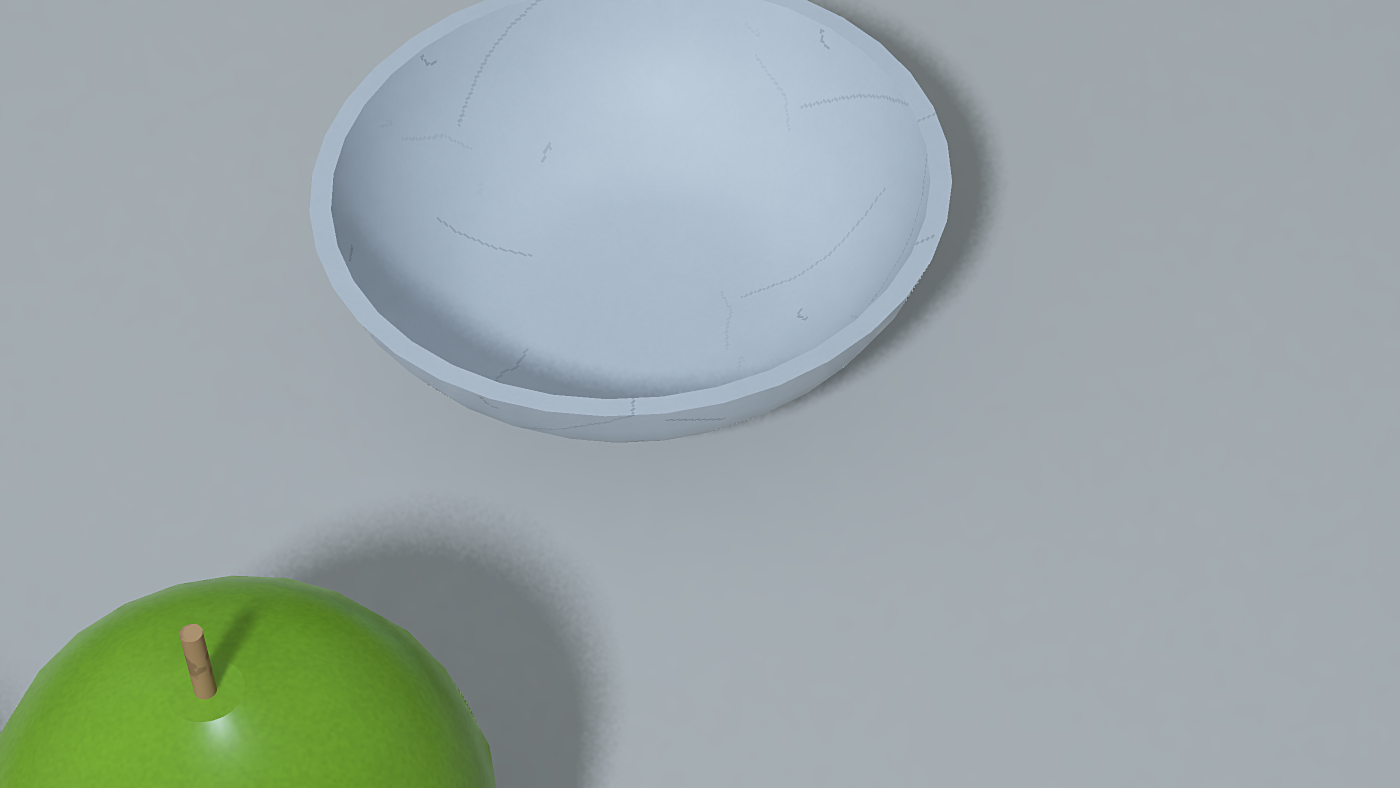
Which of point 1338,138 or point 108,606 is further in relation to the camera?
point 1338,138

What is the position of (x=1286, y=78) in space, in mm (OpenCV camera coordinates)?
(91, -49, 483)

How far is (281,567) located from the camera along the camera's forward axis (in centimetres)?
42.4

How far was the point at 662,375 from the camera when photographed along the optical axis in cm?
44.0

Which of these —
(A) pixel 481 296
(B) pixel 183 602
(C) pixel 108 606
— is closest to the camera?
(B) pixel 183 602

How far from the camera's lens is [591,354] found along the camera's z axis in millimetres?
443

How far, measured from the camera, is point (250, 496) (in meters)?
0.433

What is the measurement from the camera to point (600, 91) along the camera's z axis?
469mm

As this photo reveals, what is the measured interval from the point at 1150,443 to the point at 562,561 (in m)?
0.083

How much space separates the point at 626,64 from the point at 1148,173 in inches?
3.16

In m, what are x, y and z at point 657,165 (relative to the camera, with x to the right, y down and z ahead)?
(-0.006, -0.034, 0.468)

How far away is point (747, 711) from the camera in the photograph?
1.328 ft

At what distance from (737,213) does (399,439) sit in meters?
0.062

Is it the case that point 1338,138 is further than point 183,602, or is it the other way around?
point 1338,138

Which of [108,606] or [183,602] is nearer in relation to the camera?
[183,602]

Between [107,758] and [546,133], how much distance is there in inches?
6.20

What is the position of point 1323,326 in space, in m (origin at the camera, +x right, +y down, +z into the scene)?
(0.089, -0.010, 0.447)

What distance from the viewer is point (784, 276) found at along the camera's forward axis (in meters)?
0.452

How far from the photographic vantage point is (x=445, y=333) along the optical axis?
1.450 ft

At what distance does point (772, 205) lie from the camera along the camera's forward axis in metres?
0.461

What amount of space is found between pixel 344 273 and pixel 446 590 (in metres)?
0.045

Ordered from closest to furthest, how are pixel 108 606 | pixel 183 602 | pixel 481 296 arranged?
pixel 183 602 → pixel 108 606 → pixel 481 296

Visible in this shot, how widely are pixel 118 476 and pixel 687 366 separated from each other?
3.19 inches
